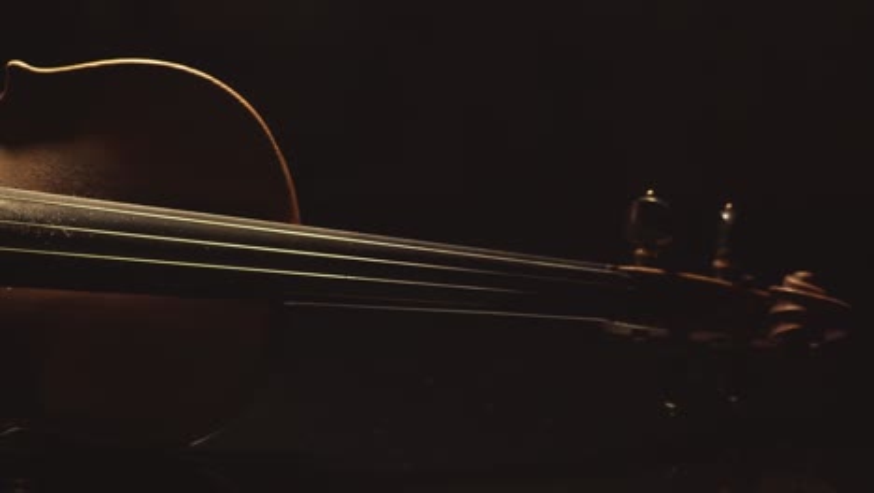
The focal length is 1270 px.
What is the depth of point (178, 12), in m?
0.59
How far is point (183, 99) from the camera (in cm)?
47.2
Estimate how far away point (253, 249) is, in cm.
45.0
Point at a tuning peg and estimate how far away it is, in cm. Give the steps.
Position in the image: (725, 245)
Endpoints: (725, 279), (729, 202)
Span in the image = √((729 - 725)² + (279 - 202)²) = 77 px
Actual span ≈ 3.2 cm
Depth = focal length · actual span / span in the image = 1270 · 3.2 / 77 = 52.8 cm
